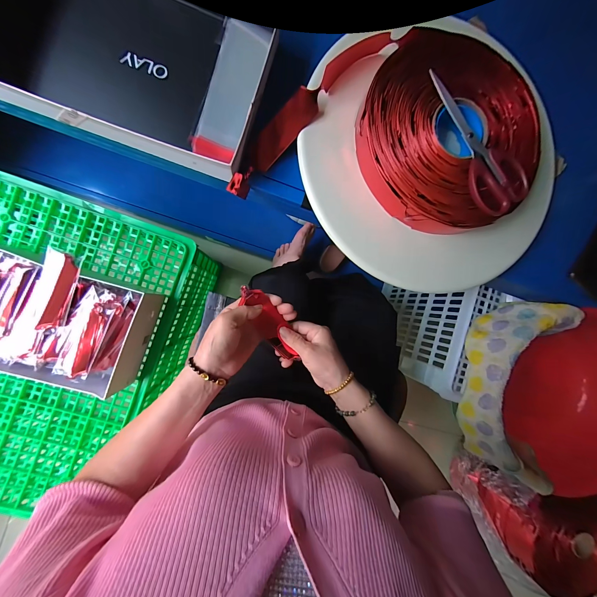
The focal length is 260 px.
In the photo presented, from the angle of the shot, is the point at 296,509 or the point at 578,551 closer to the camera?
the point at 296,509

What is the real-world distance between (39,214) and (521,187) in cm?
86.7

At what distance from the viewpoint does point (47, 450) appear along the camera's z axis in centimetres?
55.2

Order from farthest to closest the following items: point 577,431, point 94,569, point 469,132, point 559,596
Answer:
1. point 559,596
2. point 577,431
3. point 469,132
4. point 94,569

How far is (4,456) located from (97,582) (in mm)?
640

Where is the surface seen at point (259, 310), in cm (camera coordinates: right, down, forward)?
(-5.1, 1.5, 33.9)

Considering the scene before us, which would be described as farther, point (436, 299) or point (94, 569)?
point (436, 299)

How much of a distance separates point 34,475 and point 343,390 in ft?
2.279

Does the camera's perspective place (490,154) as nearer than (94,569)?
No

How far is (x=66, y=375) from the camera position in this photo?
463 millimetres

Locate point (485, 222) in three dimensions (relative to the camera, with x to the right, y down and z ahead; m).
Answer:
(0.261, -0.106, 0.362)

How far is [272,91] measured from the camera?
15.59 inches

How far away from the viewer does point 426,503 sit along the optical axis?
29.6cm

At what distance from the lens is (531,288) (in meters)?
0.492

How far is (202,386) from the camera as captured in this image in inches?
12.21

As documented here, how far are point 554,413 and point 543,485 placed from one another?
197 mm

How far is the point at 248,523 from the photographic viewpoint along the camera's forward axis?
0.605 feet

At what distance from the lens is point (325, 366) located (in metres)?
0.344

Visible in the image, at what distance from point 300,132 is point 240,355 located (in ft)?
1.022

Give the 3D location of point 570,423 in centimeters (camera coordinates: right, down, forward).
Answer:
(56.2, 25.9, 53.5)

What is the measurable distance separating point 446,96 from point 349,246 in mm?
229

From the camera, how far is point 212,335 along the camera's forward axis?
0.991 feet

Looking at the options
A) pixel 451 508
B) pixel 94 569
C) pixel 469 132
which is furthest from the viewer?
pixel 469 132
